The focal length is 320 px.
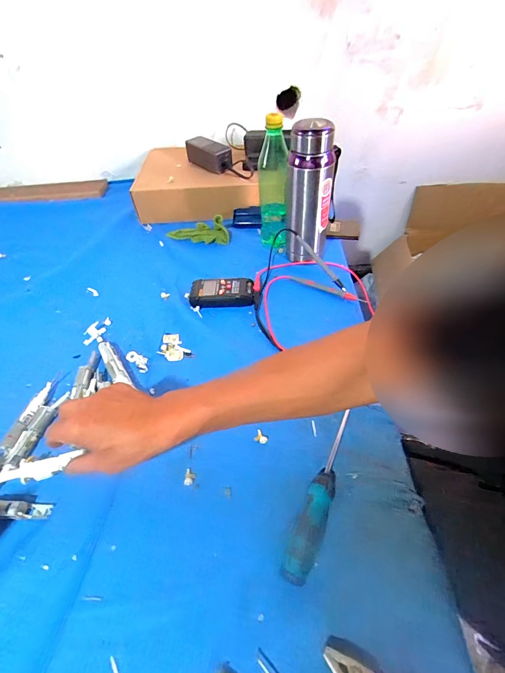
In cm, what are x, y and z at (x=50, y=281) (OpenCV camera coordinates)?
(-41.3, -11.2, 66.0)

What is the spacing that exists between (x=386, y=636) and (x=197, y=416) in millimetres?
260

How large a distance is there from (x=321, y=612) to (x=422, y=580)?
104mm

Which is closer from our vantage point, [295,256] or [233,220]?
[295,256]

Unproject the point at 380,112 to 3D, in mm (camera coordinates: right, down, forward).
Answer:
(322, -564, 813)

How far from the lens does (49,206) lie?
844mm

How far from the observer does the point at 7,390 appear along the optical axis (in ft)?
1.619

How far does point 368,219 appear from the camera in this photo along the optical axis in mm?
1045

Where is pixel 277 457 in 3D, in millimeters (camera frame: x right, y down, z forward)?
(31, 149, 398)

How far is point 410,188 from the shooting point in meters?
0.984

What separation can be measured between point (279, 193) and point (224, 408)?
0.526 m

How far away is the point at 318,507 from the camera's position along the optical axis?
340mm

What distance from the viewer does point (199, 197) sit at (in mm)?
742

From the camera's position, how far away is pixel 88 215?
80.3 centimetres

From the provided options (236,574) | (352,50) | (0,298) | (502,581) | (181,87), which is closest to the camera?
(236,574)

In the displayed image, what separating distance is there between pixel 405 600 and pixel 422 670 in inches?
1.83

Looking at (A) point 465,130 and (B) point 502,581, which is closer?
(B) point 502,581

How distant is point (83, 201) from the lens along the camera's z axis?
850 mm

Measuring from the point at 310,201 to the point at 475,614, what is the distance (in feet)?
2.026

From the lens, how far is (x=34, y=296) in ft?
2.072

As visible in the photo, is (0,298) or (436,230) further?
(436,230)

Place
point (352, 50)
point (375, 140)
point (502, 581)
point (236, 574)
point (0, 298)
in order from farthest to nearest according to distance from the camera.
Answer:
1. point (375, 140)
2. point (352, 50)
3. point (0, 298)
4. point (502, 581)
5. point (236, 574)

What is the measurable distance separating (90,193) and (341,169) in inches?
28.27
